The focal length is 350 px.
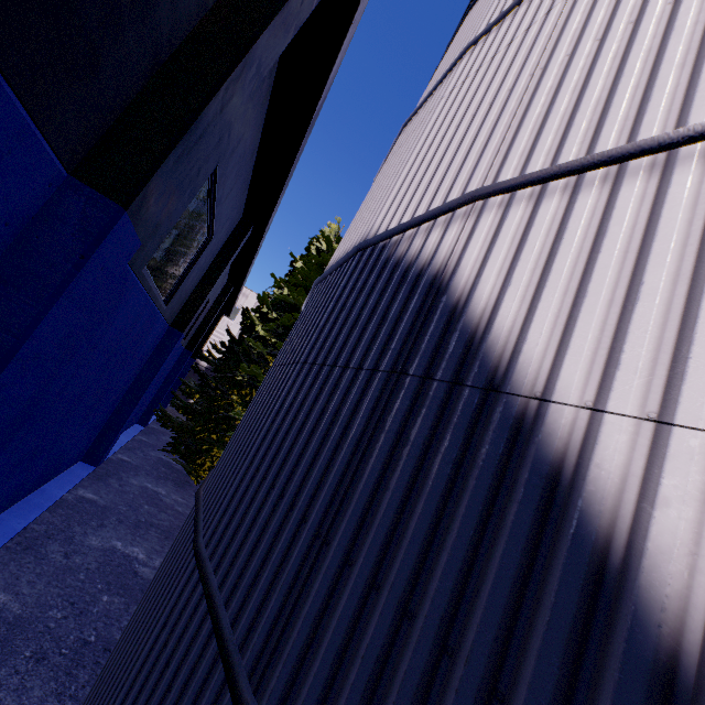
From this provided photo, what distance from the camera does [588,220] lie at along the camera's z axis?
1.70m

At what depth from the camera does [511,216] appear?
6.79ft

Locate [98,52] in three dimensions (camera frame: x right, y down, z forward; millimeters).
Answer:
(-1944, -2299, 2699)

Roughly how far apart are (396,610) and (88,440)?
12277 millimetres

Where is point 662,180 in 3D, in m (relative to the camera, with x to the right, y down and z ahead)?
(1.37, -0.76, 1.55)

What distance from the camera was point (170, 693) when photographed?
7.00 ft

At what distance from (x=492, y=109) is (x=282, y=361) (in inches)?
123

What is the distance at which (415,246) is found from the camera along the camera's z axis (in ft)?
8.88

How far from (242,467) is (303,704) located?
183 centimetres

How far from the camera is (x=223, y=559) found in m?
2.49

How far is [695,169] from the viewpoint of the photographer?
148 cm

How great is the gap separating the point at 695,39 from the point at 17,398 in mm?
5694

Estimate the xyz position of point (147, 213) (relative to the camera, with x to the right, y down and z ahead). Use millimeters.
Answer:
(-2232, -1514, 3830)

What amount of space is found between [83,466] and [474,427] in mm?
13206

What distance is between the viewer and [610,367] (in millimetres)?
1316

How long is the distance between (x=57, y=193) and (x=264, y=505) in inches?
128

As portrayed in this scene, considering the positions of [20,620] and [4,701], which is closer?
[4,701]

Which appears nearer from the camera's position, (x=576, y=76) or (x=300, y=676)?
(x=300, y=676)

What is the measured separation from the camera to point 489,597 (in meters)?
1.21

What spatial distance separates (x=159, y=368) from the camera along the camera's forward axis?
39.9ft

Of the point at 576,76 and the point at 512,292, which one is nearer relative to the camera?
the point at 512,292

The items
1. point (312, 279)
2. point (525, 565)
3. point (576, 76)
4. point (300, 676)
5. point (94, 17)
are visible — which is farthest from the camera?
point (312, 279)

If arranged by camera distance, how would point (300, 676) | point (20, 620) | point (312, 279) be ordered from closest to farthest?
point (300, 676), point (20, 620), point (312, 279)
